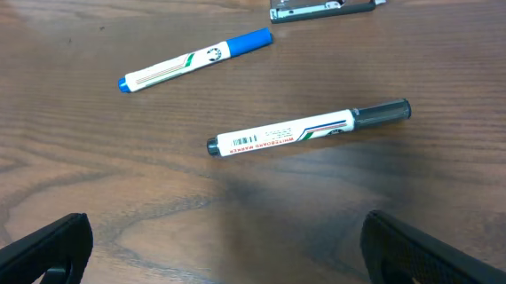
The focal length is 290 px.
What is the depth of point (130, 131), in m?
0.237
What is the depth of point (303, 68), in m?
0.238
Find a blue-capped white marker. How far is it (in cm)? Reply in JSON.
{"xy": [241, 44], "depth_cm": 24.7}
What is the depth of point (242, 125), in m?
0.221
